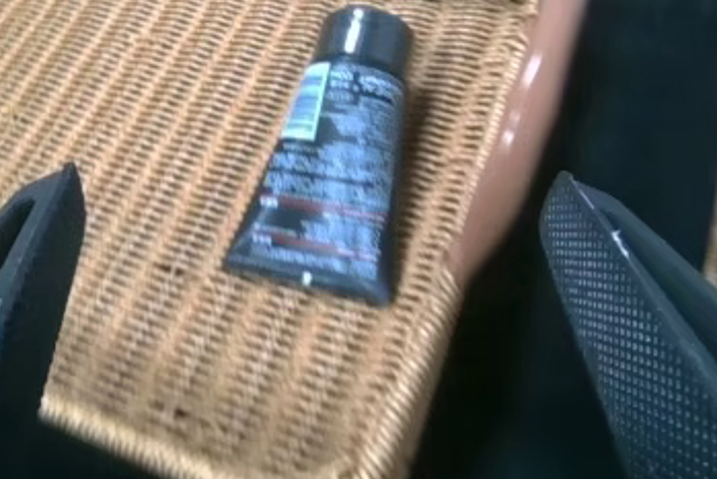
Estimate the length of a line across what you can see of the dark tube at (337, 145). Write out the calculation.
Physical size ≈ 12.7 cm
Edge pixels: (306, 286), (368, 7)
Apparent size = √((368 - 306)² + (286 - 7)²) = 286 px
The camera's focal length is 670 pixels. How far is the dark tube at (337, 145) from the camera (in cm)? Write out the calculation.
Depth = focal length · physical size / apparent size = 670 · 12.7 / 286 = 29.8 cm
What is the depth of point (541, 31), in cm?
18.9
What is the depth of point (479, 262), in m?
0.203
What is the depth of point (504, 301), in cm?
27.9
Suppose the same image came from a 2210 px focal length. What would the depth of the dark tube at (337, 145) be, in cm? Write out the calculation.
Depth = focal length · physical size / apparent size = 2210 · 12.7 / 286 = 98.1 cm
